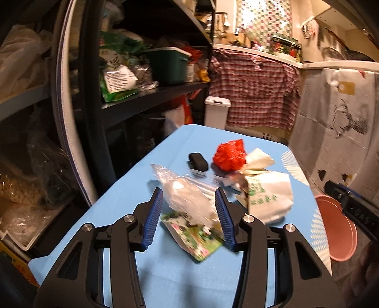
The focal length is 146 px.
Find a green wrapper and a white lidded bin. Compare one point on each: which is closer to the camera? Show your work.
Green wrapper: at (196, 239), depth ≈ 18.2 cm
White lidded bin: at (217, 111), depth ≈ 104.4 cm
Depths: 18.2 < 104.4
Closer: green wrapper
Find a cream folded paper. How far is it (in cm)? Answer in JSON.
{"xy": [258, 157], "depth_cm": 28.3}
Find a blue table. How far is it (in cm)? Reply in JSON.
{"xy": [179, 279], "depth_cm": 13.8}
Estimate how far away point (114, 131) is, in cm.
45.9
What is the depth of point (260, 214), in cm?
21.3
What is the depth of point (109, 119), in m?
0.238
